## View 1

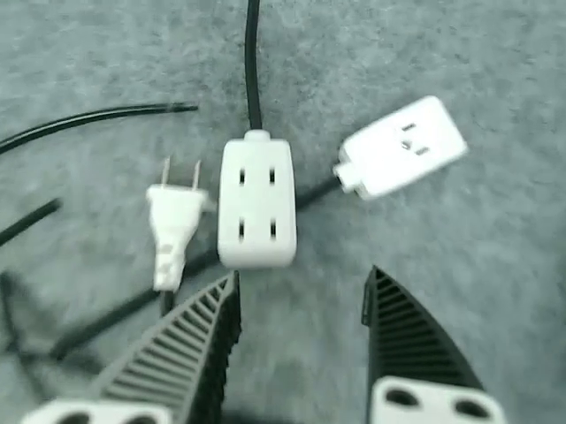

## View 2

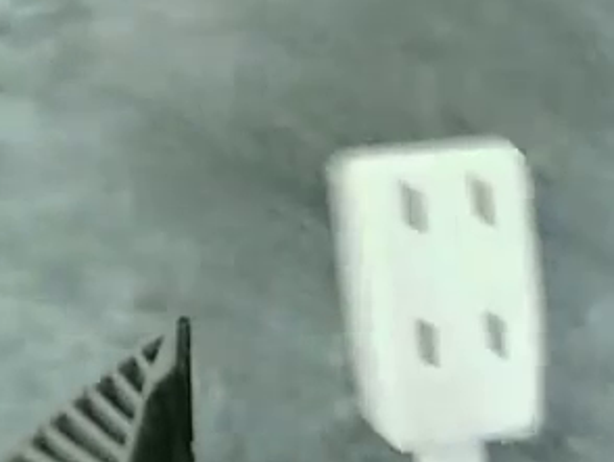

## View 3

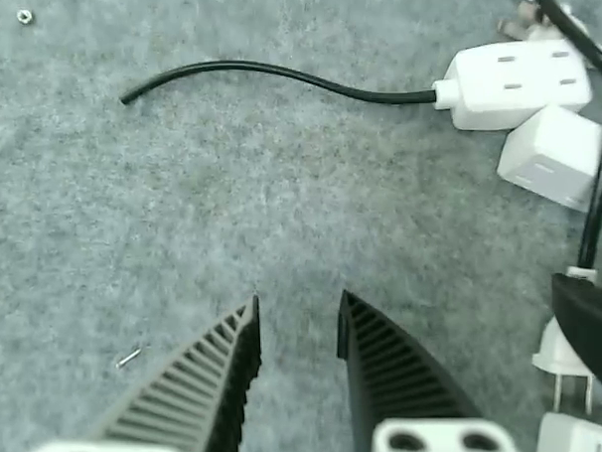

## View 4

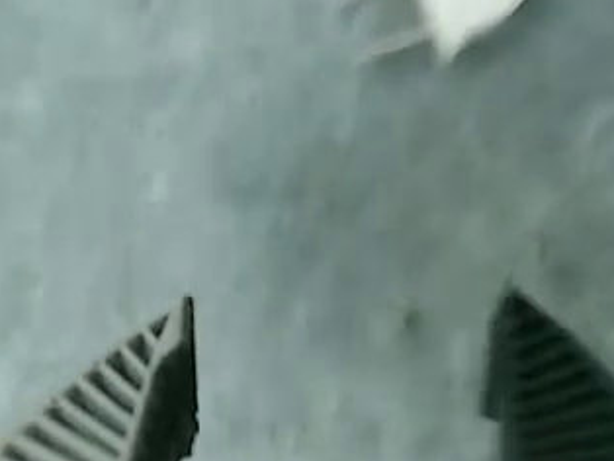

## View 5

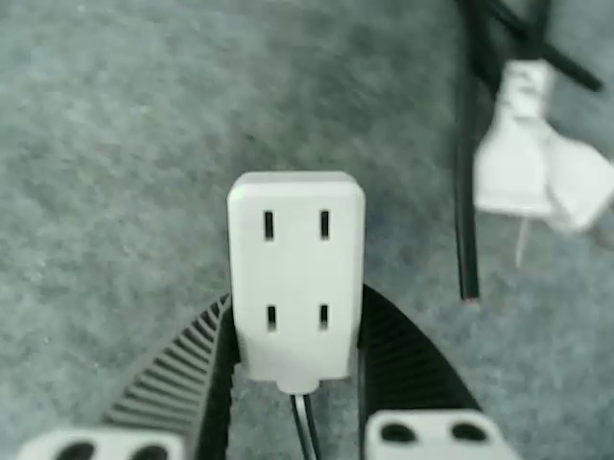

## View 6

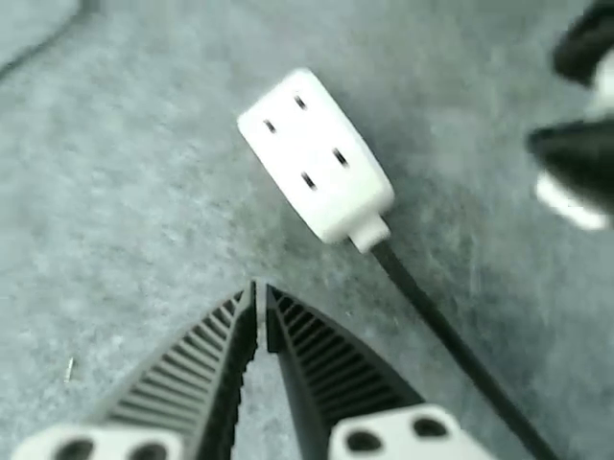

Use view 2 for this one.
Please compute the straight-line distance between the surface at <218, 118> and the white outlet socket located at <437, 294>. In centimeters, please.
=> 5.0 cm
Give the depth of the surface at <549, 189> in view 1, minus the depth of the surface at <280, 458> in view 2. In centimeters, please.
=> 3.8 cm
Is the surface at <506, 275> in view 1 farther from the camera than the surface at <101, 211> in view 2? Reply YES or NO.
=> YES
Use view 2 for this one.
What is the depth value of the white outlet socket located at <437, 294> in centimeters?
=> 15.4 cm
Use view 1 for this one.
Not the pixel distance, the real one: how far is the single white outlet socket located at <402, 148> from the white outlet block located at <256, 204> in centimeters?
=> 7.1 cm
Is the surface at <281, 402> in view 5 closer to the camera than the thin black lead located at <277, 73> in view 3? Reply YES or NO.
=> YES
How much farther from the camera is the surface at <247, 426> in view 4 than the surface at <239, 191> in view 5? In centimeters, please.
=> 8.2 cm
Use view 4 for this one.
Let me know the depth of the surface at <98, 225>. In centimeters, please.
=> 17.9 cm
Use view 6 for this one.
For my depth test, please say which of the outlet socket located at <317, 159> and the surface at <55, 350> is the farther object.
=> The surface at <55, 350>
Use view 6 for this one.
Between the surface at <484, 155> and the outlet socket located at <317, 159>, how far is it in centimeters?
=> 5.6 cm
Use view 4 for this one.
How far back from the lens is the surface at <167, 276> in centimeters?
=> 17.8 cm
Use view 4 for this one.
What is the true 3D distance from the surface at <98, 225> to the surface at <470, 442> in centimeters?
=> 8.5 cm
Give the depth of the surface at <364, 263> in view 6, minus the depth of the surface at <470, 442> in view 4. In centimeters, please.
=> -2.4 cm
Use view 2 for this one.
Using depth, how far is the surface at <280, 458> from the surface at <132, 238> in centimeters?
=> 4.8 cm
